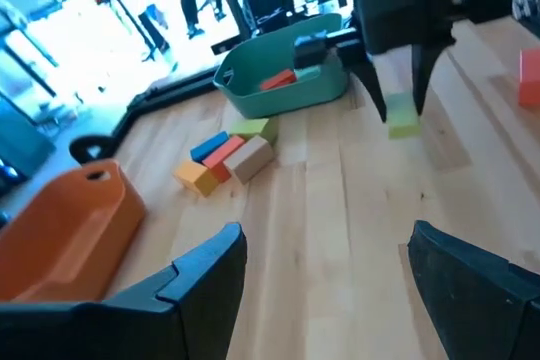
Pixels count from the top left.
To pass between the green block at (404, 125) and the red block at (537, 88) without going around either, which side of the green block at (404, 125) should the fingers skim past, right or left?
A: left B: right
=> B
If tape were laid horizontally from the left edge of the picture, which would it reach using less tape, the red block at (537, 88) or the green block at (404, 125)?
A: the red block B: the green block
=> B
